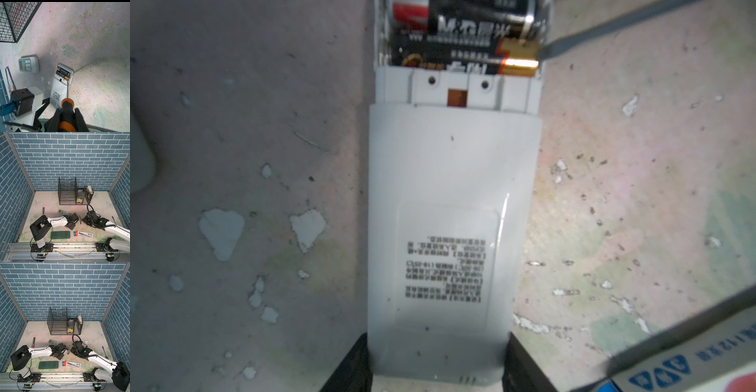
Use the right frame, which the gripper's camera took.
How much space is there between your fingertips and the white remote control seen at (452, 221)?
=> Something like 0.054 m.
